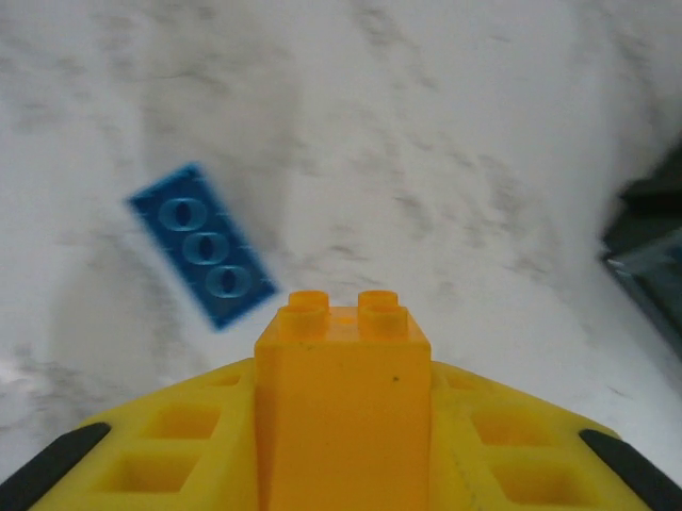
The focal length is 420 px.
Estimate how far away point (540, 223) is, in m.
0.24
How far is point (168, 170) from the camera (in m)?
0.18
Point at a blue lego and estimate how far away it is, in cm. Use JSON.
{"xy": [178, 208], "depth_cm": 16.3}
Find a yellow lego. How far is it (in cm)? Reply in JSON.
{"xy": [342, 419], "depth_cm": 8.2}
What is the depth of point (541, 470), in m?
0.06
